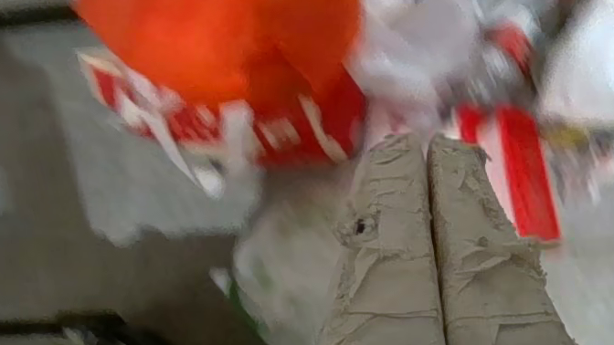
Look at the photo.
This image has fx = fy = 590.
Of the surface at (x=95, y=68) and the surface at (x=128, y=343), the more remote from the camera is the surface at (x=95, y=68).
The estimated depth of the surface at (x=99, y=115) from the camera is 80.9 centimetres.
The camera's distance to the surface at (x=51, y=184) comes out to 79.7 centimetres.
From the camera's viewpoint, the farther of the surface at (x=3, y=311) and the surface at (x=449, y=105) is the surface at (x=3, y=311).
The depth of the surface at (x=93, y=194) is 78.8 centimetres.
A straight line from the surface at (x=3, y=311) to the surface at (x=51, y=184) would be 16.8 centimetres long.
